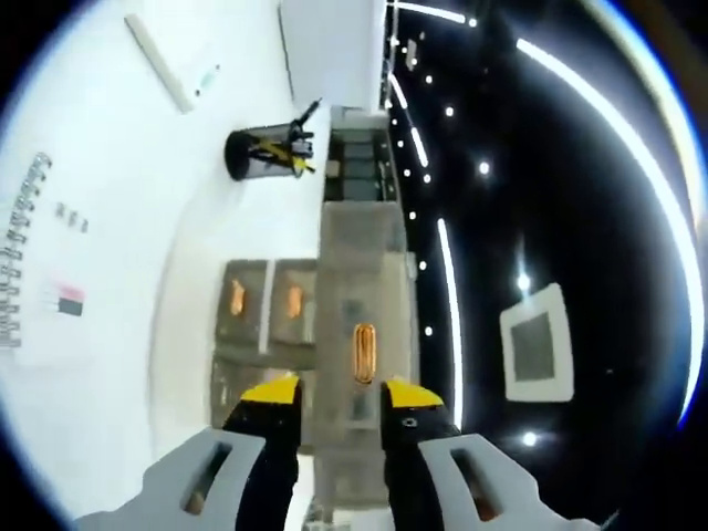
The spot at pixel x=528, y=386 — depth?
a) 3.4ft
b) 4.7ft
b
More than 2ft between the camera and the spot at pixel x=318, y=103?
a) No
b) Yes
a
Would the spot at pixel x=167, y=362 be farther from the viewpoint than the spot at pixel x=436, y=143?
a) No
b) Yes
a
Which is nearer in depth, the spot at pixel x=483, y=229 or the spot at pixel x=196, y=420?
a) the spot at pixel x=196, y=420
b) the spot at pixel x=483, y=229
a
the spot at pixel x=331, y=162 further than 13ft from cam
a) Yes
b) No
a
